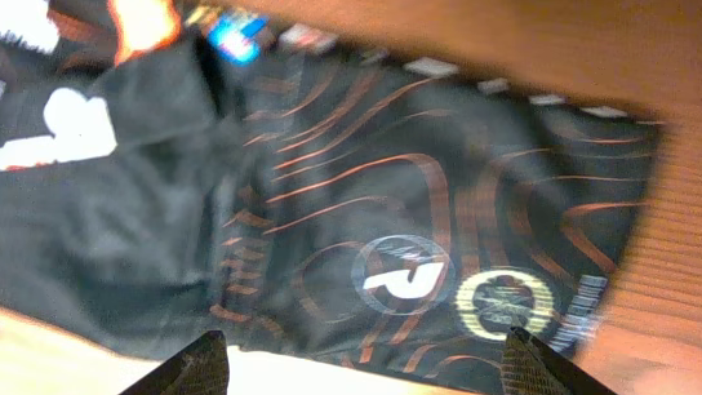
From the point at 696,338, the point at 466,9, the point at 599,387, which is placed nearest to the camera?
the point at 599,387

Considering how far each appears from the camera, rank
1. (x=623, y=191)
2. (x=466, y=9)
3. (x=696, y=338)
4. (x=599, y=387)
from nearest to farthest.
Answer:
(x=599, y=387)
(x=466, y=9)
(x=623, y=191)
(x=696, y=338)

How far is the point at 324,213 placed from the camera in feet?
0.704

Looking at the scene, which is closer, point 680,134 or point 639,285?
point 680,134

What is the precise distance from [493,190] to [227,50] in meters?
0.145

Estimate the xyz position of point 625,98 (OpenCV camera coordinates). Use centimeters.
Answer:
(13.3, -4.8, 19.9)

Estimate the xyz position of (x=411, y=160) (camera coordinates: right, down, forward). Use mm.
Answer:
(30, -18, 210)

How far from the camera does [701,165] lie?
0.676 feet

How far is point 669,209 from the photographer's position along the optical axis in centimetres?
21.3

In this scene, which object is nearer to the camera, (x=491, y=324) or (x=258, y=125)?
(x=258, y=125)

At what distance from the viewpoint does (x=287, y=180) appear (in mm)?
210

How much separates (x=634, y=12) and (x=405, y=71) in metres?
0.107

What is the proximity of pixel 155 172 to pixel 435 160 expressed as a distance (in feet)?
0.446

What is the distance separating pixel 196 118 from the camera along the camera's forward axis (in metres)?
0.196

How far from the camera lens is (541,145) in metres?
0.205

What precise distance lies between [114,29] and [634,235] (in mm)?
280

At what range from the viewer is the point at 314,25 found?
19.5cm

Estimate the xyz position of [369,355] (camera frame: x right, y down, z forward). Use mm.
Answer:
(11, 93, 242)

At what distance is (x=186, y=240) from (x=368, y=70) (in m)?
0.122

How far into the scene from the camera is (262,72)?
0.656 feet

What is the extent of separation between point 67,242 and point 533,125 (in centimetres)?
23.9

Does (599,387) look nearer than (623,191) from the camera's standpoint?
Yes

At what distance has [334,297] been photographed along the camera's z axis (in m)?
0.229
